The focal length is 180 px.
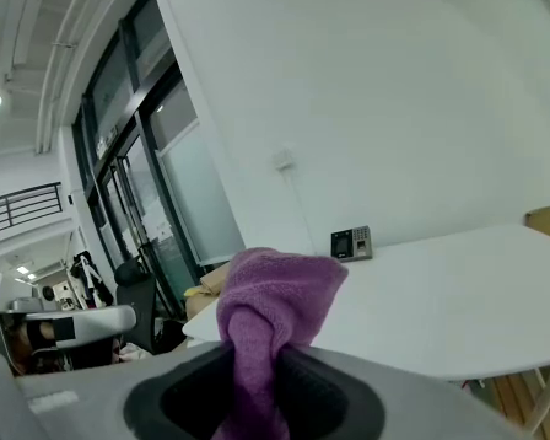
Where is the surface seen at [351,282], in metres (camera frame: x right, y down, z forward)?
(0.241, 0.184, 0.537)

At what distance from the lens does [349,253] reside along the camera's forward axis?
0.68 meters

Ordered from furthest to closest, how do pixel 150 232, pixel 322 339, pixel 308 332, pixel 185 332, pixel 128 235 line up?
pixel 128 235, pixel 150 232, pixel 185 332, pixel 322 339, pixel 308 332

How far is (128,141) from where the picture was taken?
185.6 centimetres

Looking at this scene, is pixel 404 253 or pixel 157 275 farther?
pixel 157 275

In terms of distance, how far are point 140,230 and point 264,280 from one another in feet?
8.39

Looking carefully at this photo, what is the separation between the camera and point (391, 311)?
13.73 inches

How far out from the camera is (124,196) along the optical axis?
202.2 centimetres

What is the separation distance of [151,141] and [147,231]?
109.0cm

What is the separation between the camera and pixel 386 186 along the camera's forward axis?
29.86 inches

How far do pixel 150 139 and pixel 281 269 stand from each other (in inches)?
87.97

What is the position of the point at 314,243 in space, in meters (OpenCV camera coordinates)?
(0.202, 0.117, 0.926)

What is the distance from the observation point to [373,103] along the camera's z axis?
0.71m

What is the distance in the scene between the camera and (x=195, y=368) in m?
0.06

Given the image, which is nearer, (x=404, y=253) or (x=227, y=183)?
(x=404, y=253)

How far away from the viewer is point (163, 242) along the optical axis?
190.6cm

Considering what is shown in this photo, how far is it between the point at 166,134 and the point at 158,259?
4.922ft
